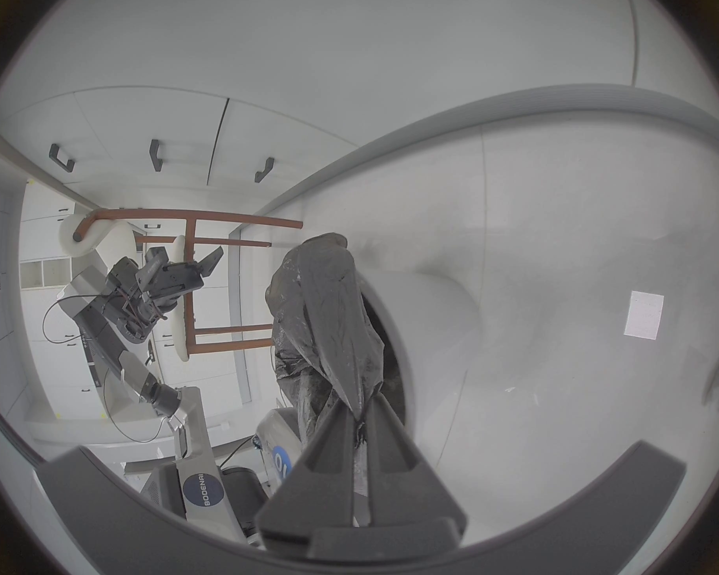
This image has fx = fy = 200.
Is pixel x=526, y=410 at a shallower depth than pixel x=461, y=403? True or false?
True.

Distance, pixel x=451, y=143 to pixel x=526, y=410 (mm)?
468 millimetres.

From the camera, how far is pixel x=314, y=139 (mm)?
284 millimetres.

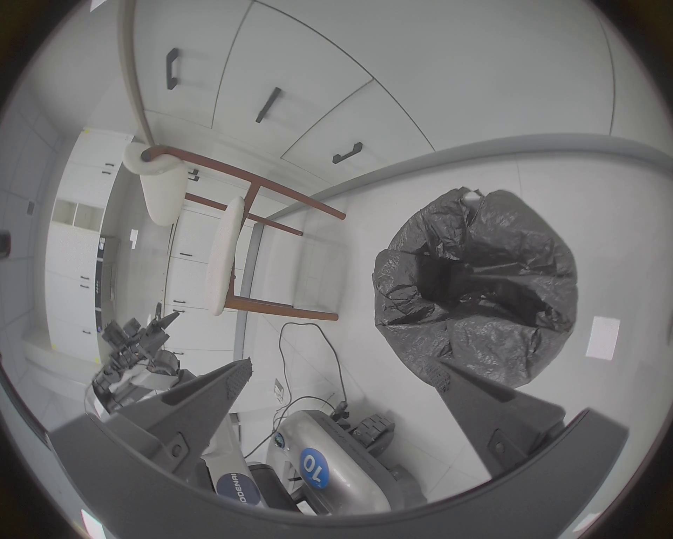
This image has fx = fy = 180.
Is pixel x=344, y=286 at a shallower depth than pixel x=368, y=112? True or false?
False.

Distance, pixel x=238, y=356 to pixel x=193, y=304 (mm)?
706 millimetres.

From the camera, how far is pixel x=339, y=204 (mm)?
781 millimetres.

